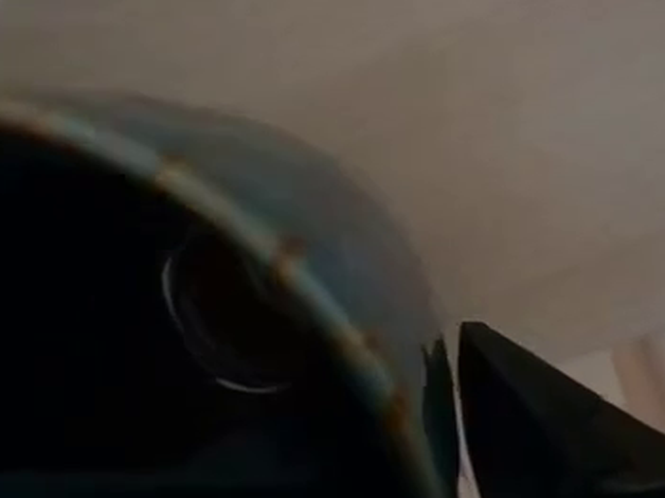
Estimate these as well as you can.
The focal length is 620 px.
Which is farther from the spot the photo was taken from, the spot at (317, 17) or the spot at (645, 459)? -> The spot at (317, 17)
Compute the depth of the spot at (597, 194) in camera coordinates. I need it in centimetres. Round it. -> About 15 cm
Work out how far the spot at (493, 368) is from the camera's viewpoint. I need it in centimetres. Round it. -> About 8 cm
Estimate the real-world distance between the spot at (628, 235) and the spot at (317, 17). I need it in centimetres. Round it. -> About 9 cm
Camera distance of the spot at (628, 235)? I need it in centimetres. Round it. -> About 15 cm
Pick the nearer of the spot at (584, 48) and the spot at (578, 461). -> The spot at (578, 461)
